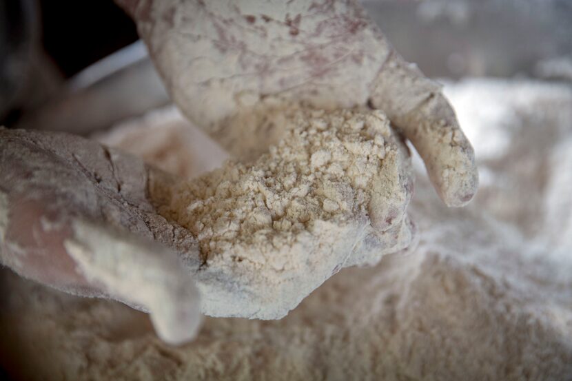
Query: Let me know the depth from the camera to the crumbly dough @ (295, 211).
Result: 29.3 centimeters.
